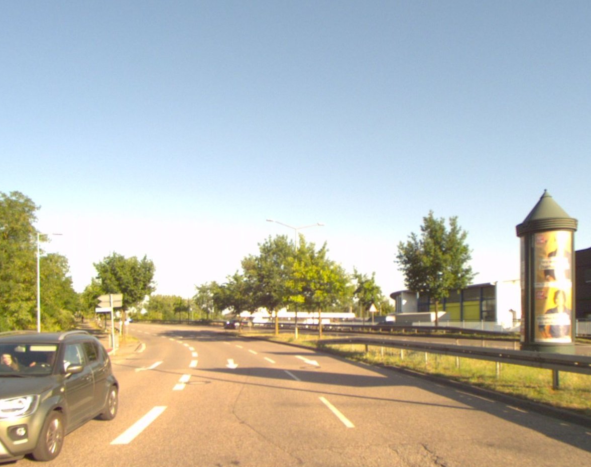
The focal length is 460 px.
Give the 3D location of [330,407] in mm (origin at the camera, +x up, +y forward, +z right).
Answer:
(-3495, 8796, 687)

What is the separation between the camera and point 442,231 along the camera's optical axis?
3727cm

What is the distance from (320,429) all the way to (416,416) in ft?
6.17

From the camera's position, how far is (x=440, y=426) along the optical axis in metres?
6.92

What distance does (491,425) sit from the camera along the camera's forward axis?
22.7 ft

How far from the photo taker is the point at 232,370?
16282 millimetres

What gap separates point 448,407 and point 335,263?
91.2 ft

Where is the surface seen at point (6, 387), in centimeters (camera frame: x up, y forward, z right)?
(-188, 526, -361)

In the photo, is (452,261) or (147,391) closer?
(147,391)

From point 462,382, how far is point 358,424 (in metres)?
4.39

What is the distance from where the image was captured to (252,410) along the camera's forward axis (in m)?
8.78

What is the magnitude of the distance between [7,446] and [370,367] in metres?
13.3

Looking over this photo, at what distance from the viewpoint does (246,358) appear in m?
21.3

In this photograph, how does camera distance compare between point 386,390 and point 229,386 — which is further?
point 229,386

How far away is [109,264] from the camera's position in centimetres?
4041

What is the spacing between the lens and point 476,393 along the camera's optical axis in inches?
361

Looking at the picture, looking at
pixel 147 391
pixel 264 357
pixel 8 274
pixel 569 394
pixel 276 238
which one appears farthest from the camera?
pixel 276 238

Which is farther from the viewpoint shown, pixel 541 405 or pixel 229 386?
pixel 229 386

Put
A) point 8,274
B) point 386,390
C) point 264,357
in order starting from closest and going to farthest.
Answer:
point 386,390, point 264,357, point 8,274

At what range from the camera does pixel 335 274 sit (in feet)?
109

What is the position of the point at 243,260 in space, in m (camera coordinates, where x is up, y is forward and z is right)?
(-2.77, 45.03, -5.19)

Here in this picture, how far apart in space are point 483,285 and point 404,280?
675 inches

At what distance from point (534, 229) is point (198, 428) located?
1221 centimetres
